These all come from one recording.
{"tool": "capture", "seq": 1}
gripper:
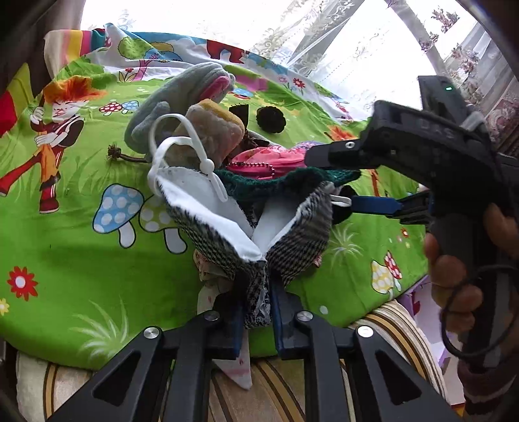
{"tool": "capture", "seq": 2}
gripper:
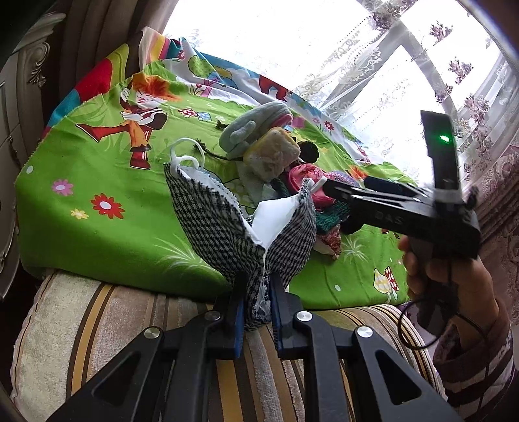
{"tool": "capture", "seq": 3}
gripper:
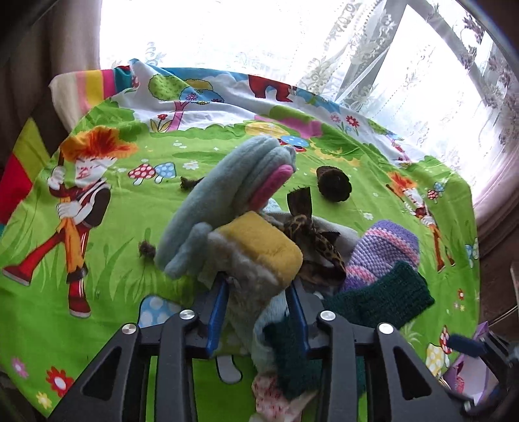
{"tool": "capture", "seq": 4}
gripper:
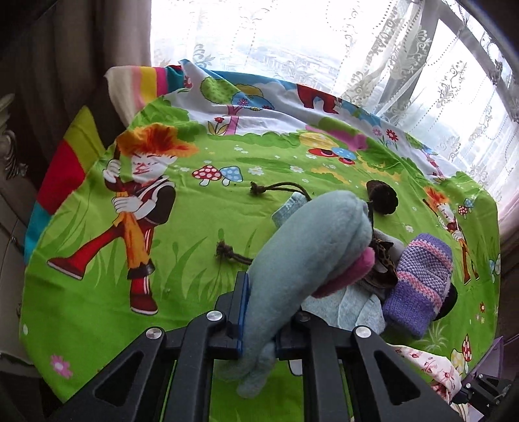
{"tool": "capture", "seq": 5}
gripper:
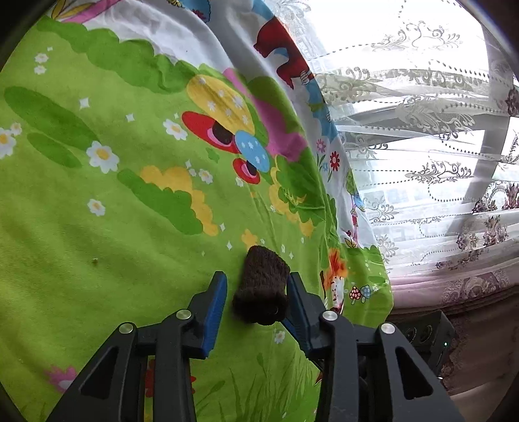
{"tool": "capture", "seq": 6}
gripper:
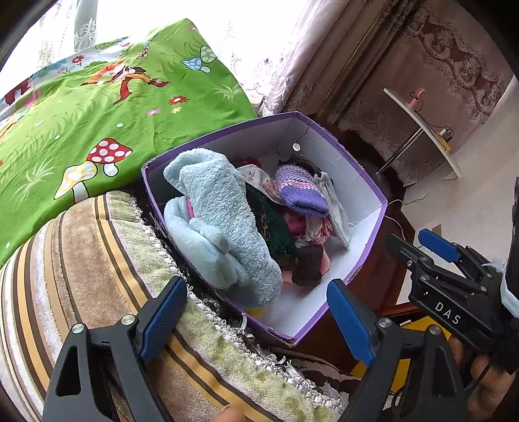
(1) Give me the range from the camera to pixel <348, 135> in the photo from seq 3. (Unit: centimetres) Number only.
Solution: 39.8
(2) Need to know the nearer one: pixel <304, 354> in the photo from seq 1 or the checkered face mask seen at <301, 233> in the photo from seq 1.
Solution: pixel <304, 354> in the photo from seq 1
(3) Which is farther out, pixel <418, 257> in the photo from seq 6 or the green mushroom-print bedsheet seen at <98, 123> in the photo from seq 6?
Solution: green mushroom-print bedsheet seen at <98, 123> in the photo from seq 6
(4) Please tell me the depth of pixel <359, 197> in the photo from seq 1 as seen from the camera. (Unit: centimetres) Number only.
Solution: 19.4
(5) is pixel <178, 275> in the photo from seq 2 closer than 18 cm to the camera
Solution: yes
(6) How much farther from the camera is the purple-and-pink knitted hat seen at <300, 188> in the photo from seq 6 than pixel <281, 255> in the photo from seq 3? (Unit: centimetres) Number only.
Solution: 18.2
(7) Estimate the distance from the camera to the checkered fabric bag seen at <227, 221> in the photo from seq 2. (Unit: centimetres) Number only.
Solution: 9.4
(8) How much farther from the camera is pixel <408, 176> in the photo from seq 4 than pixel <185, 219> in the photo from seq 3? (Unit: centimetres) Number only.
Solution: 22.9
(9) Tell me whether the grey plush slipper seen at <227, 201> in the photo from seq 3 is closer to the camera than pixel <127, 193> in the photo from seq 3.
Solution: yes
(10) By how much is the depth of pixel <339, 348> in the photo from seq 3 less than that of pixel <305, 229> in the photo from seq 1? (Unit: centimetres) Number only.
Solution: 5.5
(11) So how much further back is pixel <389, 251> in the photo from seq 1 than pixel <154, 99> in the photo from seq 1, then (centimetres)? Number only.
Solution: 16.9
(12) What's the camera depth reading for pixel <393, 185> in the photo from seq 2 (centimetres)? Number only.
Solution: 20.0
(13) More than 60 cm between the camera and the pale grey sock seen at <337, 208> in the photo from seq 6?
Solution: no
